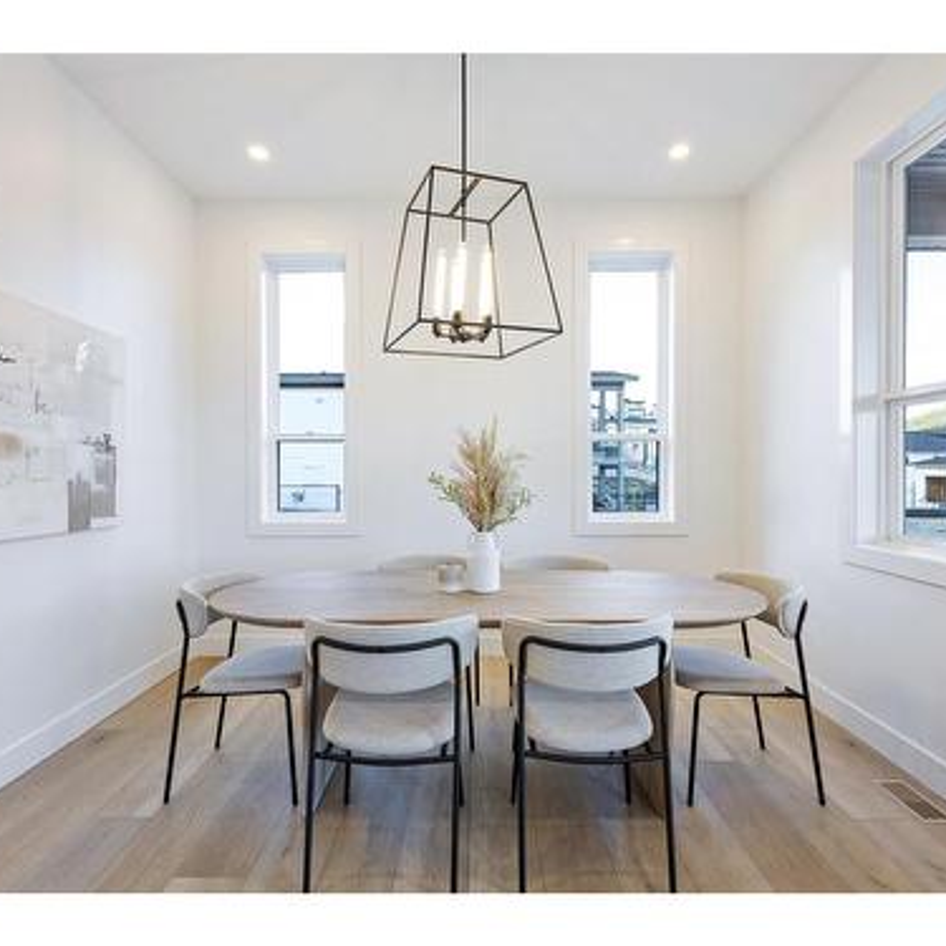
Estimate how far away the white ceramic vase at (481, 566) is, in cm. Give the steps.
Endpoints: (484, 531), (483, 594)
True size ≈ 24.4 cm
Size in the image = √((484 − 483)² + (594 − 531)²) = 63 px
Focal length ≈ 600 px
Depth = focal length × true size ÷ size in the image = 600 × 24.4 ÷ 63 = 232.4 cm
